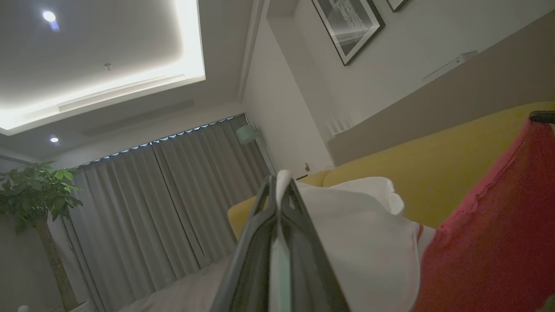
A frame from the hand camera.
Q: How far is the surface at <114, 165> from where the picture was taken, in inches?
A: It's roughly 117.1 inches from the lens.
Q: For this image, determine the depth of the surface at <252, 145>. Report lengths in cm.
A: 353.9 centimeters from the camera.
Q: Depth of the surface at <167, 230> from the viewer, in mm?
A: The depth is 2990 millimeters.
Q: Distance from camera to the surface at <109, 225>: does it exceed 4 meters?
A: No
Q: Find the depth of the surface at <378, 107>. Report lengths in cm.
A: The camera is 147.1 centimeters from the surface at <378, 107>.
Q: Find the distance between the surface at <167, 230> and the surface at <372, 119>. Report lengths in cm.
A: That's roughly 300.2 centimeters.
